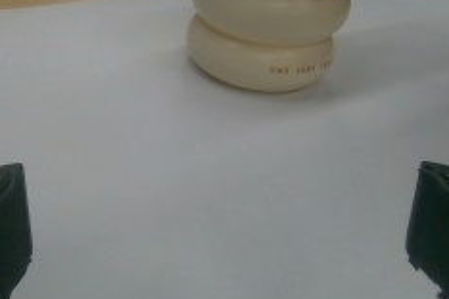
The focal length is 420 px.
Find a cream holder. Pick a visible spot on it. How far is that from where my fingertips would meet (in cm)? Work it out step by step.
Where the fingertips would meet: pixel (209, 183), depth ≈ 11.4 cm
Cream holder: pixel (269, 12), depth ≈ 23.9 cm
Ahead = object depth − fingertip depth = 23.9 − 11.4 = 12.5 cm
Right of the fingertips ≈ 4.6 cm
Down from the fingertips ≈ -9.0 cm
Total distance = √(ahead² + right² + down²) = √(12.5² + 4.6² + (-9.0)²) = 16.1 cm
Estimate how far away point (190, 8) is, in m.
0.390
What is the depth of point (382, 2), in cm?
45.6
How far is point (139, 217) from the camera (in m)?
0.181
